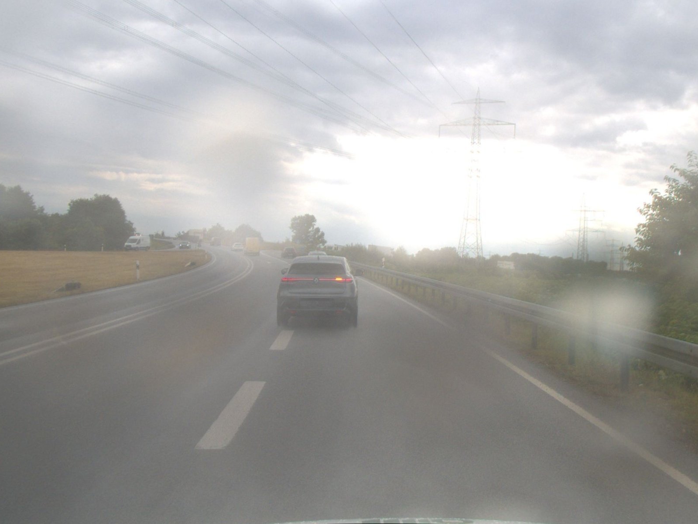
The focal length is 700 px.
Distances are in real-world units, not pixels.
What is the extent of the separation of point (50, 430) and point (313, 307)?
7819 mm

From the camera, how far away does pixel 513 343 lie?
1287cm

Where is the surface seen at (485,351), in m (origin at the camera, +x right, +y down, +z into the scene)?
(2.27, 1.41, 11.58)

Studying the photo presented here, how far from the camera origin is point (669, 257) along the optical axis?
15.8 meters

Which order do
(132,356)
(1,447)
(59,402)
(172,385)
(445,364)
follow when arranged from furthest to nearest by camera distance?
(132,356) → (445,364) → (172,385) → (59,402) → (1,447)

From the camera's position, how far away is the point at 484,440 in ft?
19.6

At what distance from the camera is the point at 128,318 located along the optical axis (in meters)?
17.8

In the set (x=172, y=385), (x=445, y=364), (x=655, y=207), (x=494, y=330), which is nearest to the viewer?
(x=172, y=385)

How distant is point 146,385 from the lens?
8652 mm

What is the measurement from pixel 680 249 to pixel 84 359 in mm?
12736

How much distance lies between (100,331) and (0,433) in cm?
847

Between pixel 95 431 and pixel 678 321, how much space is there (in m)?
10.4

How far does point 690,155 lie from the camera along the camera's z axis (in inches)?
628

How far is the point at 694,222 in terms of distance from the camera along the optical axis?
1414 cm

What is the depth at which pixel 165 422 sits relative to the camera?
667 cm

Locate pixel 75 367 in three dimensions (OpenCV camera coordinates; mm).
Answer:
(-3895, 1422, 10227)

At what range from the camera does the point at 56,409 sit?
7291 mm

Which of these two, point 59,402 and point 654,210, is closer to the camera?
point 59,402

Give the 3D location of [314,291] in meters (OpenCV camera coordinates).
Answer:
(-0.69, 0.56, 14.12)

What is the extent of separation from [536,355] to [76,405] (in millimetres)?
6994

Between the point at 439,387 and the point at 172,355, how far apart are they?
4.63m

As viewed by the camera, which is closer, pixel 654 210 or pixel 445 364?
pixel 445 364

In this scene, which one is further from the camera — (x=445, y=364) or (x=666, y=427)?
(x=445, y=364)
